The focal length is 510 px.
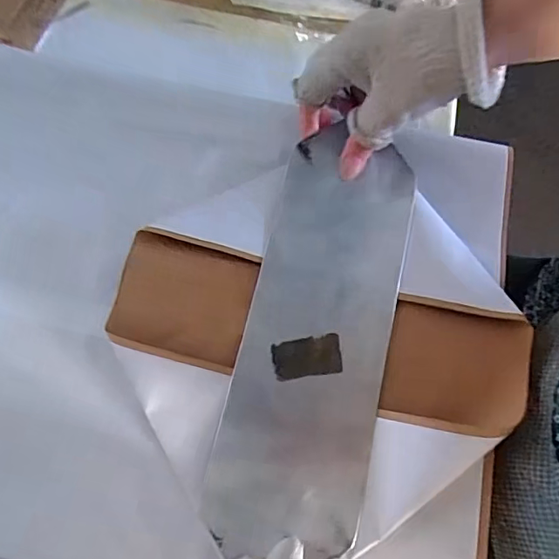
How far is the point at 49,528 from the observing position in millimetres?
298

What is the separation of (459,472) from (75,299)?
275mm

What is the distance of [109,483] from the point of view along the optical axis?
0.310 metres

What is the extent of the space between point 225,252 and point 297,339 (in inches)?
3.05

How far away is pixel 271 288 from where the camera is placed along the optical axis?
0.346 m

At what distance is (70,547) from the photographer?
29.6 cm

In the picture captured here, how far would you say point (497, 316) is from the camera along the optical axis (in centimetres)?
34.0

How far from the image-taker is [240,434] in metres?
0.316

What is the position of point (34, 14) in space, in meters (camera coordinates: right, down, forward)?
(-0.219, -0.237, 0.467)

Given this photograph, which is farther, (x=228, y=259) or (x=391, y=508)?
(x=228, y=259)

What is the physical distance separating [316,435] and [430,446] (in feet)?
0.233

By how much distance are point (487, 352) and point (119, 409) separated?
243 mm

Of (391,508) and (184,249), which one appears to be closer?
(391,508)

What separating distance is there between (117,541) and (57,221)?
21.9 cm

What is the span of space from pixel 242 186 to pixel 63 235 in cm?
13.4

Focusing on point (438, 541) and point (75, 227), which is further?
point (75, 227)

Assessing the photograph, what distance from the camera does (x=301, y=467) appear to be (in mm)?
315

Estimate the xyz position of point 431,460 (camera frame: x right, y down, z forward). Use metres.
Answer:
(0.094, 0.112, 0.307)

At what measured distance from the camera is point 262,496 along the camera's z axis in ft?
1.003

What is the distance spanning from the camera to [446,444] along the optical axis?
1.003ft

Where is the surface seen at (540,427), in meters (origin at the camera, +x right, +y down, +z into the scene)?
(0.165, 0.094, 0.312)
